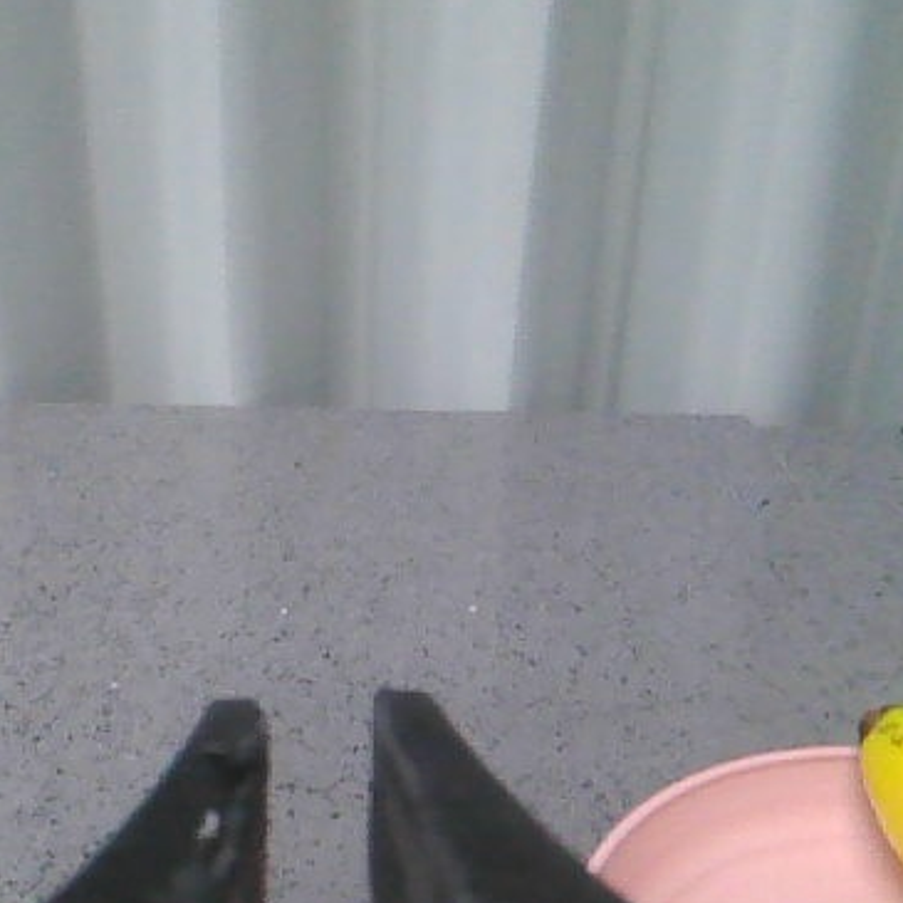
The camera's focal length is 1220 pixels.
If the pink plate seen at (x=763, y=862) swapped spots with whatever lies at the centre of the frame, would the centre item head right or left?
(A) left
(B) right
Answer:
(B) right
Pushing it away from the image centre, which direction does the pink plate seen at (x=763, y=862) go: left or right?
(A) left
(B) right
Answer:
(B) right
